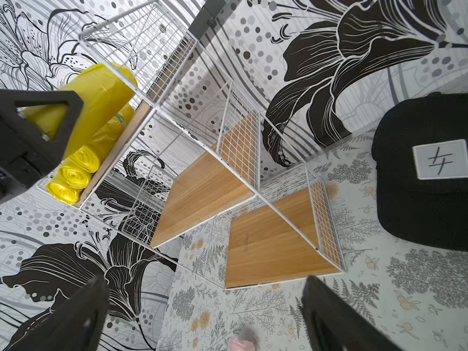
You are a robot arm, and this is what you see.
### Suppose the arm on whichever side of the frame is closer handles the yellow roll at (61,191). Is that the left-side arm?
Yes.

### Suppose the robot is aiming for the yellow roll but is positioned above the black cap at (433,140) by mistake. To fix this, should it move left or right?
Left.

